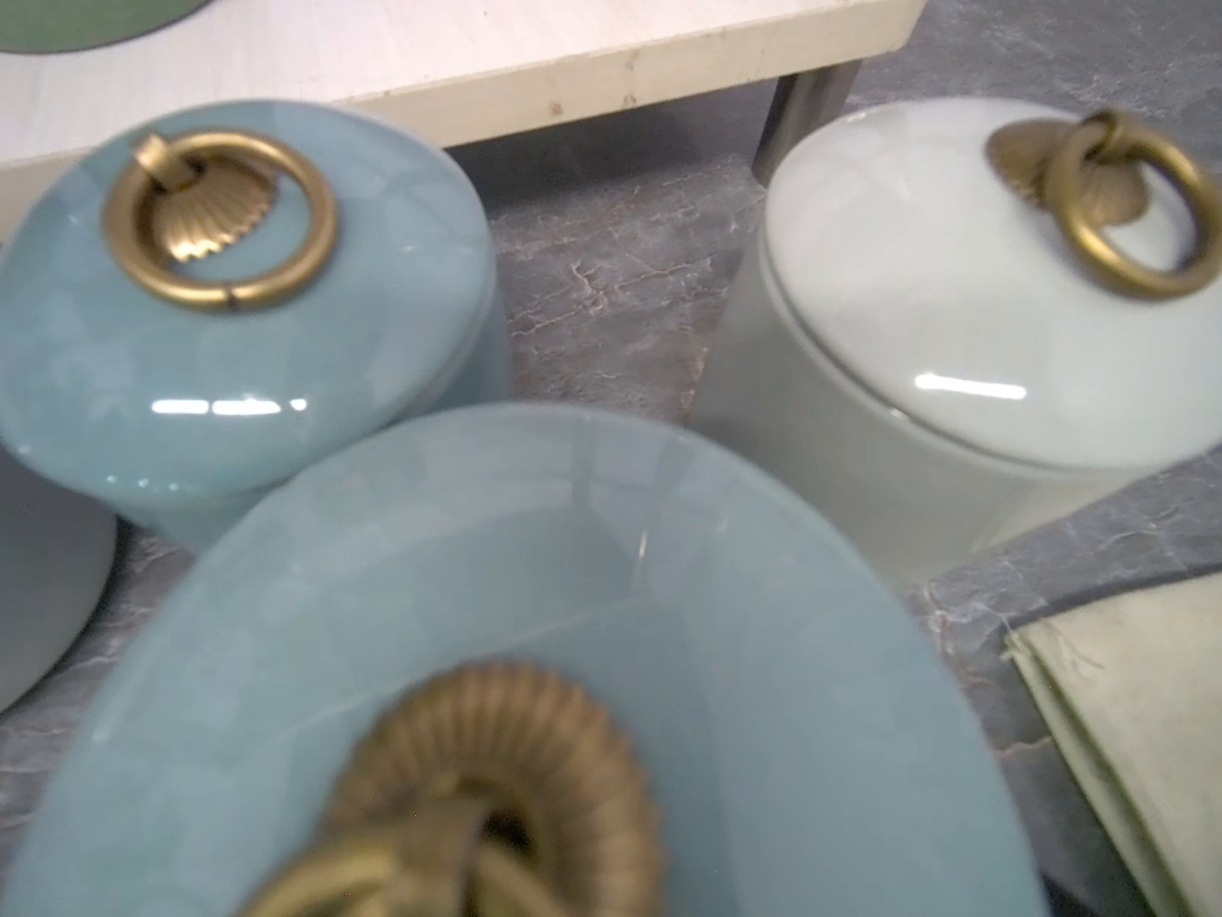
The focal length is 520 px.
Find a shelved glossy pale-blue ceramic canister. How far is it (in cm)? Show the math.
Position in the image: (238, 296)
Edges: (139, 127), (309, 464)
Size in the image = sqrt((309 - 139)^2 + (464 - 127)^2) = 377 px
Real size: about 4.4 cm
Distance from the camera = focal length * real size / size in the image = 520 * 4.4 / 377 = 6.1 cm
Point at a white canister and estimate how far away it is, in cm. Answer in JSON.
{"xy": [970, 356], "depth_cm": 6.8}
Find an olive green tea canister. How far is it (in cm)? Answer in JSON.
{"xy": [34, 27], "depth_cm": 12.1}
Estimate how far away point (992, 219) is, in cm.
7.1
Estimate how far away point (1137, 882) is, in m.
0.111
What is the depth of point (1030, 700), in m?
0.127
